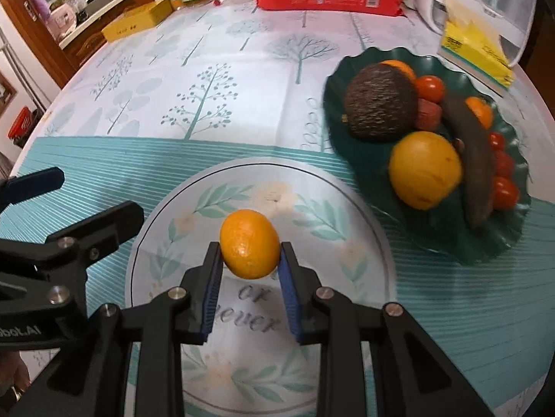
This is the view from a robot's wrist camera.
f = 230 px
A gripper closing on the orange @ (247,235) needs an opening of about 3 cm.
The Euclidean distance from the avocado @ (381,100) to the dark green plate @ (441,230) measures 10 cm.
